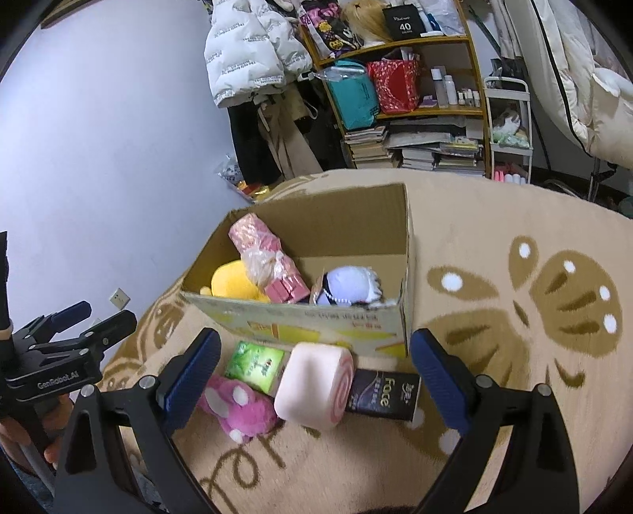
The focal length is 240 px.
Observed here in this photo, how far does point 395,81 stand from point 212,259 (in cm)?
99.8

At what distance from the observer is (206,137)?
3.664 feet

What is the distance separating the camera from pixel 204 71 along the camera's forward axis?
96.2 cm

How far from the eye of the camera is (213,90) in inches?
28.24

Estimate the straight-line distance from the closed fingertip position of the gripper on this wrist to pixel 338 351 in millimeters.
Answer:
92

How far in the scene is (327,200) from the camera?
0.277 meters

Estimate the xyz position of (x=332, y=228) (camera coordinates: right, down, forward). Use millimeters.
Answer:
(22, -43, 310)

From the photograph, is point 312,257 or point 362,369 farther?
point 312,257

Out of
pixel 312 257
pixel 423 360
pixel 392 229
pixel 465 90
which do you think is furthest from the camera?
pixel 465 90

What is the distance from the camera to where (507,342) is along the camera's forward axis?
0.185 meters

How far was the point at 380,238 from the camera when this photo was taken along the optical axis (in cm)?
29.9

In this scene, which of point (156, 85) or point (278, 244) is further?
point (156, 85)

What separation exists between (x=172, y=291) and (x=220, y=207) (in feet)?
3.015

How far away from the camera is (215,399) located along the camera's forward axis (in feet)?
0.703

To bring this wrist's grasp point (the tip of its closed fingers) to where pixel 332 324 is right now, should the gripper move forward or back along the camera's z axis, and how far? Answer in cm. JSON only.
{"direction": "forward", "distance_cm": 6.4}

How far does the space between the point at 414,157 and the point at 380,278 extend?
3.121 feet

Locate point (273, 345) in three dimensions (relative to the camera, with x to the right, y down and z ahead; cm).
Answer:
(-5.4, 10.7, 29.7)

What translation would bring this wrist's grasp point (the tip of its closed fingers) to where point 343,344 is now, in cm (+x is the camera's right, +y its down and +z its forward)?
(2.6, 4.4, 9.9)

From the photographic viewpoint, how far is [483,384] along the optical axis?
0.062 m

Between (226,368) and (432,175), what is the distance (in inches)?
19.92

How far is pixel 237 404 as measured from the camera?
0.661ft

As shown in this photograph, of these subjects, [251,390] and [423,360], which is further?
[251,390]

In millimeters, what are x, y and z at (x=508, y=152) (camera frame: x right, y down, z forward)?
(777, -443, 676)

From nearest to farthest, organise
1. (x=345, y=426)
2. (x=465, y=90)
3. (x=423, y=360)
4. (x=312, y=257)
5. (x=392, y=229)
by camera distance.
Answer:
(x=423, y=360) → (x=345, y=426) → (x=392, y=229) → (x=312, y=257) → (x=465, y=90)

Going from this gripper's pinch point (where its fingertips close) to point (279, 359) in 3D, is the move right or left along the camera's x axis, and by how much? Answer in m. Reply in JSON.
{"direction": "left", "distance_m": 0.040}

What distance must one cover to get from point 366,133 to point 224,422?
1154 millimetres

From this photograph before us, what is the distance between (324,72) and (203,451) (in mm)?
1246
